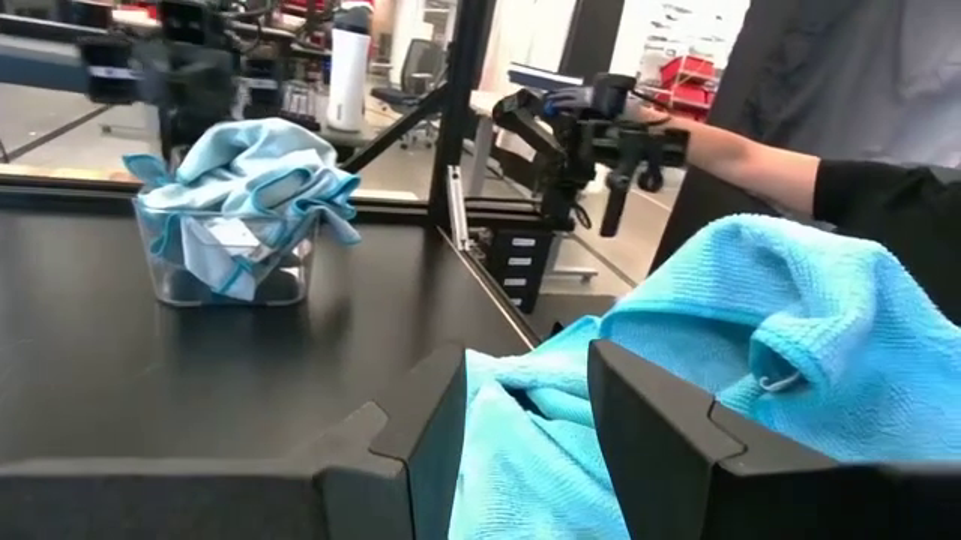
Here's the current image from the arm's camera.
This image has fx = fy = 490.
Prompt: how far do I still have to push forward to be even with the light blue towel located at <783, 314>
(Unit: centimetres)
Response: 2.9 cm or so.

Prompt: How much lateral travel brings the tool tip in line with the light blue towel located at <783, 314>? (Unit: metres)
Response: Close to 0.074 m to the right.

